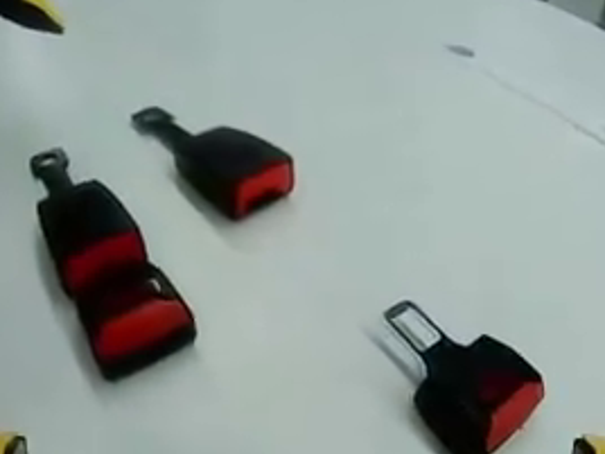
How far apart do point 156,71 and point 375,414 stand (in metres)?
0.39

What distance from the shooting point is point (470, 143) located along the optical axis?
42.9 cm

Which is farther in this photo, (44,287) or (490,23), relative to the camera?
(490,23)

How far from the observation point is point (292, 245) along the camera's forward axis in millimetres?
297

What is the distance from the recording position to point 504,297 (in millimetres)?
283

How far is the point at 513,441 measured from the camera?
20.7 centimetres

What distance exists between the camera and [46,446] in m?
0.18

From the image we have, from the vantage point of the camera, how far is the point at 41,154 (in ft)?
1.07

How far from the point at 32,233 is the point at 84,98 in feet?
0.60

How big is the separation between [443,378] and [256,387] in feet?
0.29

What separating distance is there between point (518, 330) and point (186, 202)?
0.23 metres

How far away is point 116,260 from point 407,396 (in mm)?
163

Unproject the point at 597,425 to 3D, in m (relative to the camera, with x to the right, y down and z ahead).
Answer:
(0.167, 0.109, 0.215)

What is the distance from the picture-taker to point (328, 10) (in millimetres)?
650

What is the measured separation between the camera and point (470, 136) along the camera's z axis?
1.444 ft

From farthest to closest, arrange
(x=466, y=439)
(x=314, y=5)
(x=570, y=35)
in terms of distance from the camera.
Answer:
(x=570, y=35) → (x=314, y=5) → (x=466, y=439)

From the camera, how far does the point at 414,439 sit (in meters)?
0.21

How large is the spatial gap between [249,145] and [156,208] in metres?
0.07

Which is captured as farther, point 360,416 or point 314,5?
point 314,5

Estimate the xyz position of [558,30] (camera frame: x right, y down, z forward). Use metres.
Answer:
(0.535, -0.410, 0.835)

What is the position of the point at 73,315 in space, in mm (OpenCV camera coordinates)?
(-124, 47, 236)

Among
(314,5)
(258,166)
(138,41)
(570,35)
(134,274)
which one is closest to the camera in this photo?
(134,274)
